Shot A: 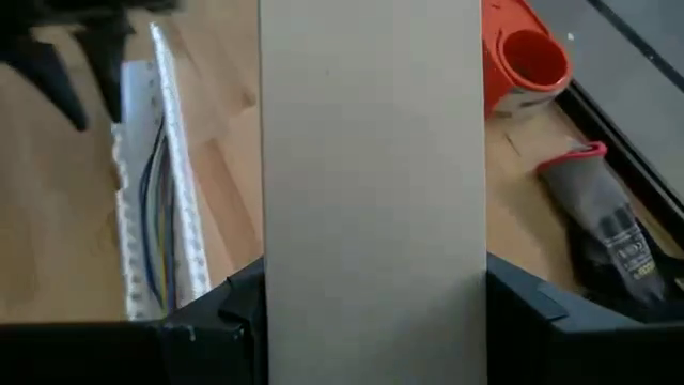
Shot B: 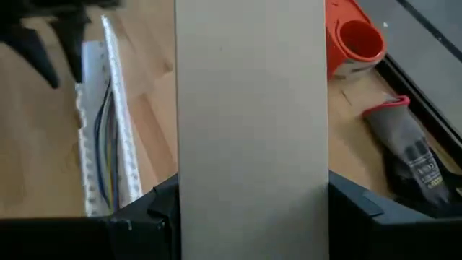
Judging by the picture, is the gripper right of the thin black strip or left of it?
Left.
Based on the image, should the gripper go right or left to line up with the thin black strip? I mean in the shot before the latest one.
Right.
